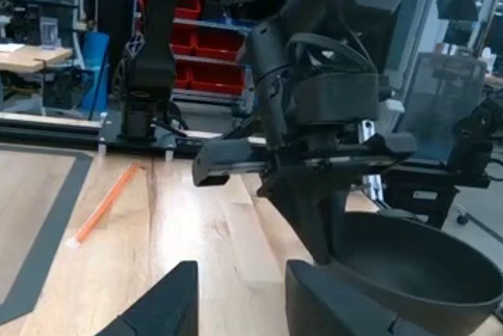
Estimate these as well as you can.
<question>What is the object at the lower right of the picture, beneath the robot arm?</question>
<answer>It is a large dark bowl.</answer>
<question>Find the distance between the bowl at (425, 279) and the camera. I need it in m.</question>
<answer>around 0.406 m</answer>
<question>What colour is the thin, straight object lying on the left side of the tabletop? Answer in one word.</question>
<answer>Orange</answer>
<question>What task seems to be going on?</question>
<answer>A robot arm handling a bowl</answer>
<question>sideways offset the bowl at (425, 279) vs gripper
I need it in m.</question>
<answer>0.188 m right</answer>
